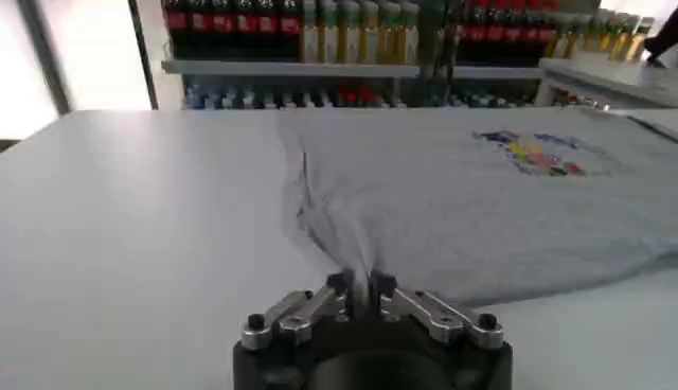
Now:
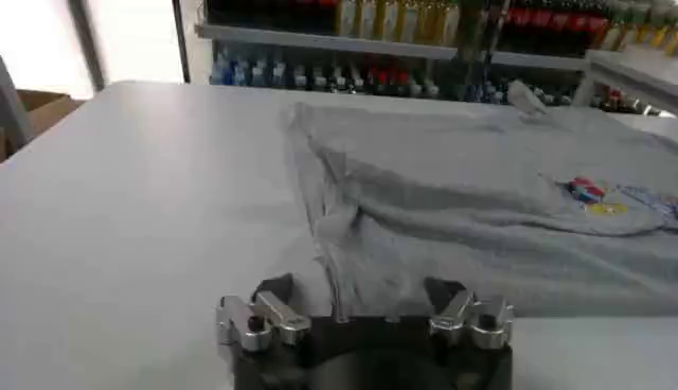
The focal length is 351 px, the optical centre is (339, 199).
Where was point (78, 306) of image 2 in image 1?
out of view
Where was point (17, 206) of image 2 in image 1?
out of view
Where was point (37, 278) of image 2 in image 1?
out of view
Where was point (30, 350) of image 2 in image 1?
out of view
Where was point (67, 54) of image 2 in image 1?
[34, 101]
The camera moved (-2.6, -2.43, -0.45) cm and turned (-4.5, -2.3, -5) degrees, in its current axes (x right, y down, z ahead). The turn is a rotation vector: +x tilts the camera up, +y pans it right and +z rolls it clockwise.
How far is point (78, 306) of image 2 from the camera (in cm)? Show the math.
Same point in image 1: out of view, so can't triangulate
Estimated depth ≈ 19.9 cm
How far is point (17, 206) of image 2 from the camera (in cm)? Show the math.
Same point in image 1: out of view, so can't triangulate
Estimated depth ≈ 26.2 cm
